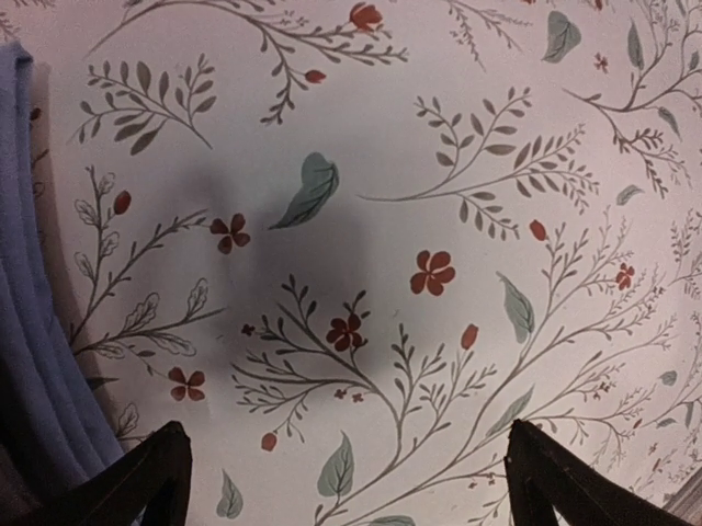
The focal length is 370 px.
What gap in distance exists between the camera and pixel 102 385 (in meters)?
0.11

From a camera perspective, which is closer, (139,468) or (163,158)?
(139,468)

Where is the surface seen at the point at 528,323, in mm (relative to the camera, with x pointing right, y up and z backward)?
(72, -26, -136)

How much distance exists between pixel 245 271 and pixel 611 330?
0.16 metres

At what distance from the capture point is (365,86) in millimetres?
115

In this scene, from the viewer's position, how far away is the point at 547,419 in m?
0.14

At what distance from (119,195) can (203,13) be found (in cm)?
6.8

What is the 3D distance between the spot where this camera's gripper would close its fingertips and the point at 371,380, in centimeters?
3.5

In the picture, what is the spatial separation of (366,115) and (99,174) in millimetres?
92

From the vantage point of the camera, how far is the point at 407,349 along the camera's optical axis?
0.13 metres

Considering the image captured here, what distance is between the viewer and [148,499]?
0.222 feet

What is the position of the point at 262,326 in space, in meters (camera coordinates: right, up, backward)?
(-0.027, -0.022, -0.118)

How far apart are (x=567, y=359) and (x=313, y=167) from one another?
0.439ft

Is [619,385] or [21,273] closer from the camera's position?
[21,273]

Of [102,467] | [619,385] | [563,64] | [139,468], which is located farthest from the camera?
[619,385]

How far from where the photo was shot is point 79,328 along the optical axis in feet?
0.35

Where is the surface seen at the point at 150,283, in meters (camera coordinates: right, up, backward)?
(-0.064, -0.008, -0.110)

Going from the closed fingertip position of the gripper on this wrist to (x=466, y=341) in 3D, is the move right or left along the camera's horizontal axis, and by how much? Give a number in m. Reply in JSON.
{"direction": "right", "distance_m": 0.044}

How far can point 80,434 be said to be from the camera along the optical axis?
0.09 m

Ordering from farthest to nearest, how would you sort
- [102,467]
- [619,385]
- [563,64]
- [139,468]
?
1. [619,385]
2. [563,64]
3. [102,467]
4. [139,468]

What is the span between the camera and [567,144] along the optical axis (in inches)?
5.17

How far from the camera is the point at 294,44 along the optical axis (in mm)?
110

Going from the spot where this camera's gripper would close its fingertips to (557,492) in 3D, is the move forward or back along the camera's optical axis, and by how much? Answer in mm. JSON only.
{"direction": "back", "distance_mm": 31}

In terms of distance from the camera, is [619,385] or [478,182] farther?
[619,385]

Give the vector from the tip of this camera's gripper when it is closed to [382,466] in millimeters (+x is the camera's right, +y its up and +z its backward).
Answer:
(13, -30, -38)

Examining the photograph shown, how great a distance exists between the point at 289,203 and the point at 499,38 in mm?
105
